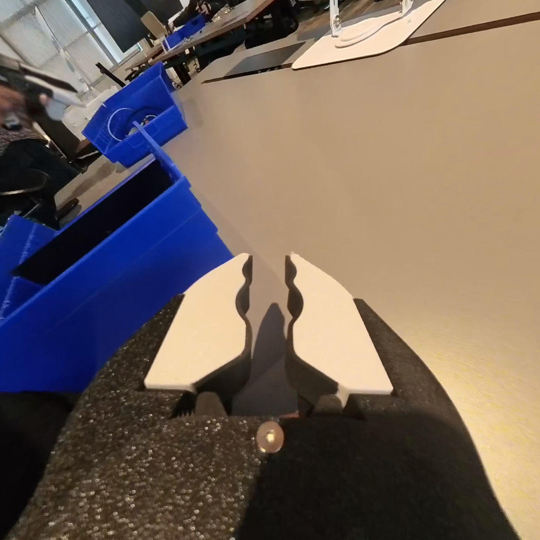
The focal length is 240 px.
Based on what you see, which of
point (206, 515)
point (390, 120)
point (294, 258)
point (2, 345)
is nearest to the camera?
point (206, 515)

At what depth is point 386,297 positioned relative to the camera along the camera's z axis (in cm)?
16.0

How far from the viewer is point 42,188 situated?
1.585 ft

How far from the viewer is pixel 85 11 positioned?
4844mm

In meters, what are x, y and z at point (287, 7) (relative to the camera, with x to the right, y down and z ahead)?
(0.174, -2.522, 2.277)

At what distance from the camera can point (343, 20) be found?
3.073m

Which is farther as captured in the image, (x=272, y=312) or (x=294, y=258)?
(x=272, y=312)

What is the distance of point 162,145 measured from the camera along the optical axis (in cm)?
57.2

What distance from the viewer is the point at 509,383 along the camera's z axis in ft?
0.376

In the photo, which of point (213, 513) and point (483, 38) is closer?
point (213, 513)

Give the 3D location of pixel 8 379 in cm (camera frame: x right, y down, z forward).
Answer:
(-18.6, 7.8, 16.7)

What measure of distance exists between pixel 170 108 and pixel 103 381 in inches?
24.59

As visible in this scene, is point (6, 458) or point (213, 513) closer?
point (213, 513)

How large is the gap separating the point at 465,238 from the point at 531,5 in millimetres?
345

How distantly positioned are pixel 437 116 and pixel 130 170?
24.16 inches

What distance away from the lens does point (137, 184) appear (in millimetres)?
261

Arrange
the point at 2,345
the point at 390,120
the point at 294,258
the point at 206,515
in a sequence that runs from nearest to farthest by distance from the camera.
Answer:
the point at 206,515 < the point at 294,258 < the point at 2,345 < the point at 390,120

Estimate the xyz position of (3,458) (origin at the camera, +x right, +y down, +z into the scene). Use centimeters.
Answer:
(-17.8, 12.6, 15.6)

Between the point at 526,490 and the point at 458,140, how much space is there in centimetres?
24.1

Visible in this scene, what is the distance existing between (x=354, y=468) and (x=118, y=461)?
0.044m

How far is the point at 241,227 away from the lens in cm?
26.8

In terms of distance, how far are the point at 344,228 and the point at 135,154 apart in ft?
1.954

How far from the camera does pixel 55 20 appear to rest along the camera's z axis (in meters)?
4.602
